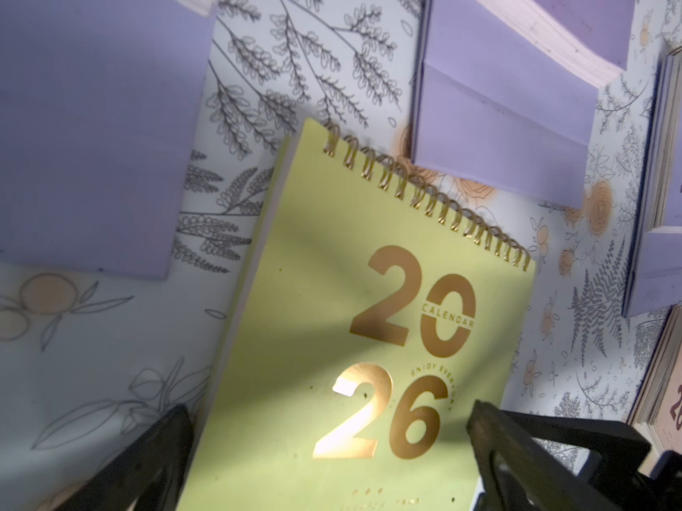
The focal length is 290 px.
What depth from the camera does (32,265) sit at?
71 mm

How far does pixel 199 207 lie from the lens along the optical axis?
9.1 centimetres

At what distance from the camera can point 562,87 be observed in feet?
0.584

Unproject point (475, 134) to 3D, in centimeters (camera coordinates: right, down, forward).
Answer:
(6.5, -5.6, 14.3)

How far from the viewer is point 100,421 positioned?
8.4 centimetres

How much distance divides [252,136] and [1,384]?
95 mm

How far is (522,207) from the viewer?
0.587 ft

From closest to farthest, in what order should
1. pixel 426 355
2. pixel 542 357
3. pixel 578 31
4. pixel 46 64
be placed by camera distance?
pixel 46 64, pixel 426 355, pixel 578 31, pixel 542 357

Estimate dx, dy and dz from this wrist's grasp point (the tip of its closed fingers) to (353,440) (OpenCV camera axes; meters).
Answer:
(0.009, 0.020, 0.021)

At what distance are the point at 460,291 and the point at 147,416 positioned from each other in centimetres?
13.4

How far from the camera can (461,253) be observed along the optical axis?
13.8 centimetres

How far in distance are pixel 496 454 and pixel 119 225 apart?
4.77 inches

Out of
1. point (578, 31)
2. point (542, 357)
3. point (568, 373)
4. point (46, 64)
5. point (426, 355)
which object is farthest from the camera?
point (568, 373)

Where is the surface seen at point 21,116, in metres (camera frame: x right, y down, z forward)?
(-0.077, -0.032, 0.066)

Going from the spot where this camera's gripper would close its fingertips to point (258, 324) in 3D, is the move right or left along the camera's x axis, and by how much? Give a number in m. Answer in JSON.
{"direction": "left", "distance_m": 0.023}

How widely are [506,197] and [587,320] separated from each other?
0.150 m

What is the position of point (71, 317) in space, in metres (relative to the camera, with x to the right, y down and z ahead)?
(-0.076, 0.016, 0.077)

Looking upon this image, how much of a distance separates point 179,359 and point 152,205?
4.8 centimetres

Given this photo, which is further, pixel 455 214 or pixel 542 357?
pixel 542 357

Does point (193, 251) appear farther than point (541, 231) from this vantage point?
No

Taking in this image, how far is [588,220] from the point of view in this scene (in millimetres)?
223

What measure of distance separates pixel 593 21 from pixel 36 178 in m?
0.261

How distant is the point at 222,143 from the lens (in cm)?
9.3

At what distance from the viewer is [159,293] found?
0.288 ft

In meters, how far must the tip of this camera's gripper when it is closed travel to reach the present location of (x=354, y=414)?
0.024

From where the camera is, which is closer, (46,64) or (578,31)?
(46,64)

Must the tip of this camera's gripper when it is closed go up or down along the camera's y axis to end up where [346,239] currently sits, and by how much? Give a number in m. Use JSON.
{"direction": "up", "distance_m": 0.055}
